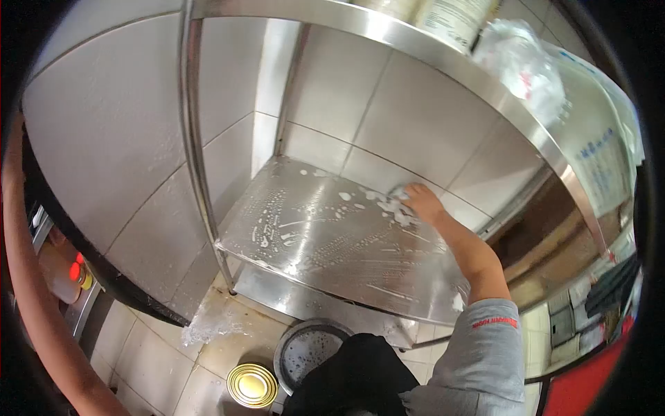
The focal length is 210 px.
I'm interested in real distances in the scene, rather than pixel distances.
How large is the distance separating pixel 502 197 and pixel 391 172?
375 millimetres

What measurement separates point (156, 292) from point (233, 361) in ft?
1.230

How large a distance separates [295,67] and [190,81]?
0.323 m

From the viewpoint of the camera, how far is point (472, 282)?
296 mm

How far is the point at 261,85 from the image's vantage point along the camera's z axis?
47.1 cm

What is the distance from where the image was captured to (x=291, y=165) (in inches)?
23.14

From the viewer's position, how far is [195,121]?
0.187 meters

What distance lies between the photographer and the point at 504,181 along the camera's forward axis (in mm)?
448

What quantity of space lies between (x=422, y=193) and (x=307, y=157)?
0.340 m

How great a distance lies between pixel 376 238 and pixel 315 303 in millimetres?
357

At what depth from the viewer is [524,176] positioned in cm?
40.1

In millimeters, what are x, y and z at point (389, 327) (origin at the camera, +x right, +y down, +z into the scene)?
(250, 437, 705)

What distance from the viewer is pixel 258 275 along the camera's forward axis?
2.289 feet

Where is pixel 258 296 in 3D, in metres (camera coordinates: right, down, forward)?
(-0.230, 0.289, 0.673)

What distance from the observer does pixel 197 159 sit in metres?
0.228

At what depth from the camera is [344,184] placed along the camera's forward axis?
60.7cm

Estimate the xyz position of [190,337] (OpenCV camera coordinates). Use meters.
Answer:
(-0.473, 0.439, 0.542)

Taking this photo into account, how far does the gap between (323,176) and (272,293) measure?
426mm
